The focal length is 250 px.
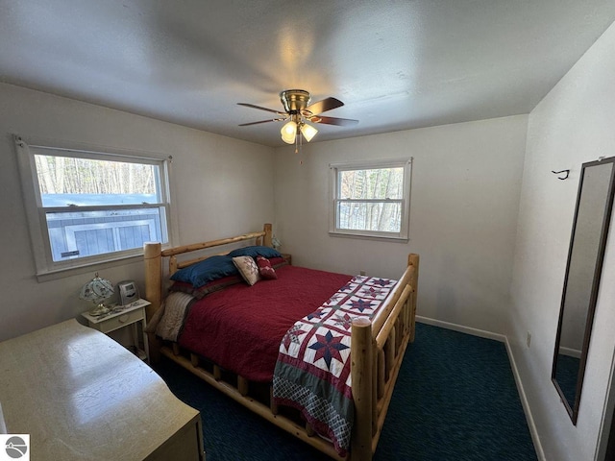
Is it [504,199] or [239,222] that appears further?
[239,222]

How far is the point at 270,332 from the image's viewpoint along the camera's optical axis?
1.81m

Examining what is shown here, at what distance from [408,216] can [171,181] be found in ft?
9.48

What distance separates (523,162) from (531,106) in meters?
0.54

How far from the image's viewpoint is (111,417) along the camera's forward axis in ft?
3.45

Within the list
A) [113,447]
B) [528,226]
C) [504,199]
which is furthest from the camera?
[504,199]

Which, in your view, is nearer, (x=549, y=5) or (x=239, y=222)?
(x=549, y=5)

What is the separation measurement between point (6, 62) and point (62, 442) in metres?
2.08

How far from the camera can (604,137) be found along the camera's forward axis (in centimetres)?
119

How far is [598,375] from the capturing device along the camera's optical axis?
3.58ft

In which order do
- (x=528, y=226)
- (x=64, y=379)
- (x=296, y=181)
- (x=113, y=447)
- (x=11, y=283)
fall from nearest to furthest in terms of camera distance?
(x=113, y=447) → (x=64, y=379) → (x=11, y=283) → (x=528, y=226) → (x=296, y=181)

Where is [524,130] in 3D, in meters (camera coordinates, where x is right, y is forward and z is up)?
(2.19, 2.50, 1.02)

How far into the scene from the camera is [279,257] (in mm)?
3307

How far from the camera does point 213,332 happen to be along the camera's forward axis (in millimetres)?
2055

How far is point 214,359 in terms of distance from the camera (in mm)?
2010

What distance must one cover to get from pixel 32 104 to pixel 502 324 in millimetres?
4847

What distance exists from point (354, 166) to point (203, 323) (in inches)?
105

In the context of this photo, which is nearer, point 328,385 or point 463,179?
point 328,385

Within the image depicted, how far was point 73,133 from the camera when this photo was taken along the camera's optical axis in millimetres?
2072

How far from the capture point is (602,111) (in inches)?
48.0

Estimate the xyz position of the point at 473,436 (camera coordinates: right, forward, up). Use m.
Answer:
(1.17, 1.74, -1.46)

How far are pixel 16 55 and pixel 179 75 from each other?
83 cm

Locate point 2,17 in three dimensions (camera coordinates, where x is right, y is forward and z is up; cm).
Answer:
(-135, 109, 94)
